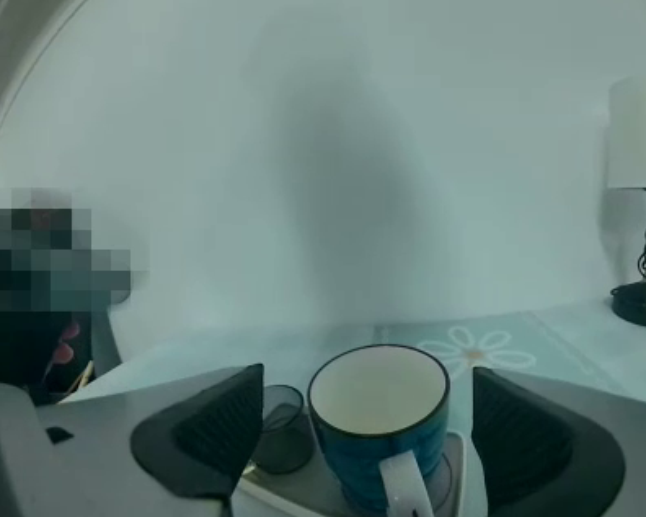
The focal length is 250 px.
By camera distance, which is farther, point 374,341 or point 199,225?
point 199,225

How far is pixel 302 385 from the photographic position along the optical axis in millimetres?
294

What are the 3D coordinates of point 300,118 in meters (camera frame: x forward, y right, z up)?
(0.393, -0.043, 0.240)

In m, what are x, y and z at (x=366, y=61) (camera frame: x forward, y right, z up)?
(0.344, 0.062, 0.333)

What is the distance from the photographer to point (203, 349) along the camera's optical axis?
1.393 feet

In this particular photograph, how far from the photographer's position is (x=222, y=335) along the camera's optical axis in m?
0.48

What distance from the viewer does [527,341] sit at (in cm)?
26.4

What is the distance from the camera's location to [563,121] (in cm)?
26.4

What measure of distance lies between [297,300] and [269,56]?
0.46 metres

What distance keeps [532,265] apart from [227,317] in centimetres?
59.5

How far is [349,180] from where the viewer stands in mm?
391

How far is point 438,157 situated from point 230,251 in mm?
411

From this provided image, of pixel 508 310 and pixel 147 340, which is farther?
pixel 147 340

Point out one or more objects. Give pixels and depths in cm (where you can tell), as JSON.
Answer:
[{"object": "tray", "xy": [304, 506]}, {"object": "blue cup", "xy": [377, 436], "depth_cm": 9.2}]

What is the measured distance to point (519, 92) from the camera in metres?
0.28

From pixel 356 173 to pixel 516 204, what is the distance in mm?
271

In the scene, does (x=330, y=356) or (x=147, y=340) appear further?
(x=147, y=340)

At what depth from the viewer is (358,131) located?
372mm
